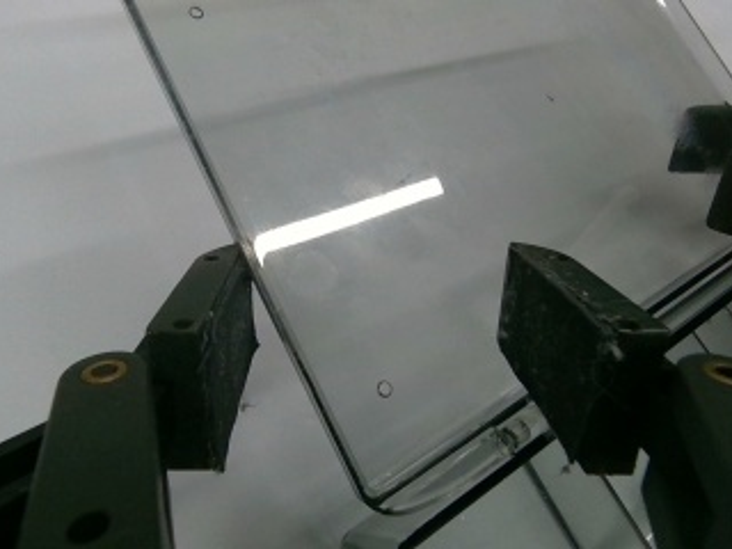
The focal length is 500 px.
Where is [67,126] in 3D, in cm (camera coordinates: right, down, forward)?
(-8.9, -4.4, 14.1)

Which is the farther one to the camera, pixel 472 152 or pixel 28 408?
pixel 472 152

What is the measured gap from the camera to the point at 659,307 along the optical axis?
0.124 metres

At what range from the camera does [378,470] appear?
0.126 meters

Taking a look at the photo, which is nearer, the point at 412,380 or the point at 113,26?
the point at 412,380

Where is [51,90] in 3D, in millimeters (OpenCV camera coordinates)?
(-96, -56, 144)

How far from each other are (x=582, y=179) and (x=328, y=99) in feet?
0.347

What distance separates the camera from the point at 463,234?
0.553 ft

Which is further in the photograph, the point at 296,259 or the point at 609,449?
the point at 296,259

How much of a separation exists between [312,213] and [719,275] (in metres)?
0.108

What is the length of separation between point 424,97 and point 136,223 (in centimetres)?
11.4

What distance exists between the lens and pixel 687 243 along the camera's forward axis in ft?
0.676

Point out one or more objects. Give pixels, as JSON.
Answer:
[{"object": "transparent panel", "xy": [440, 195]}]

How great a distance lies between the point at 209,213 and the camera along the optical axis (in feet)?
0.465

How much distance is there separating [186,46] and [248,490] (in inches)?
5.49

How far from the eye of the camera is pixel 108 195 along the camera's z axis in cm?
13.6

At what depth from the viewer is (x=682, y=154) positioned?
0.623ft

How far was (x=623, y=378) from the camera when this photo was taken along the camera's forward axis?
69 mm
